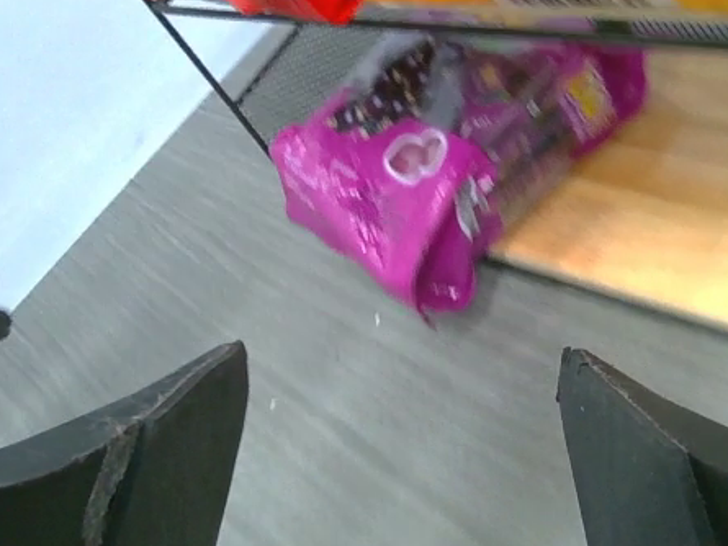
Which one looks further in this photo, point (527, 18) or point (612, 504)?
point (527, 18)

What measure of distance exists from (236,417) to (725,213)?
0.238 meters

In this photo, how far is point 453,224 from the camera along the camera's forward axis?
0.902 feet

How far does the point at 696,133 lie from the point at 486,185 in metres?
0.117

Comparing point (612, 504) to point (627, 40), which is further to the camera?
point (627, 40)

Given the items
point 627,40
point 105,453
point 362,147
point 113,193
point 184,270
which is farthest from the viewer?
point 113,193

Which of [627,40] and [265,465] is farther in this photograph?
[265,465]

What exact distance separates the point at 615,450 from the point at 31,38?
548mm

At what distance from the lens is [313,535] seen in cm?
30.0

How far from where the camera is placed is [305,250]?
40.3 cm

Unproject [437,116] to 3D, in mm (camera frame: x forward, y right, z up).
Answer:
(290, 34, 71)

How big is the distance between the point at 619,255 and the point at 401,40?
15.1 centimetres

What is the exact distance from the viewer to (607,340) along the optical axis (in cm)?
28.4

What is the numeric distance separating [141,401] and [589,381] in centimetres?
8.2

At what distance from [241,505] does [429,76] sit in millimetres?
232

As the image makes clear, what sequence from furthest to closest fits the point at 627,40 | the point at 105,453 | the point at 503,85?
the point at 503,85, the point at 627,40, the point at 105,453

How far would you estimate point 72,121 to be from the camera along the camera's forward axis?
0.557 meters

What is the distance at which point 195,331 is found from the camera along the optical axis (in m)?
0.410

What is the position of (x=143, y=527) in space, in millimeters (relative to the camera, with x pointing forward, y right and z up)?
(95, -32, -37)

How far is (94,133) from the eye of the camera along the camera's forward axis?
571 mm

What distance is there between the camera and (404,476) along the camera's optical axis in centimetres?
29.4

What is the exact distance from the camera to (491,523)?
10.43 inches

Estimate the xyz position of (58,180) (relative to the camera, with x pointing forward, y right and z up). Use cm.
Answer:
(56.8, -26.1, 7.9)
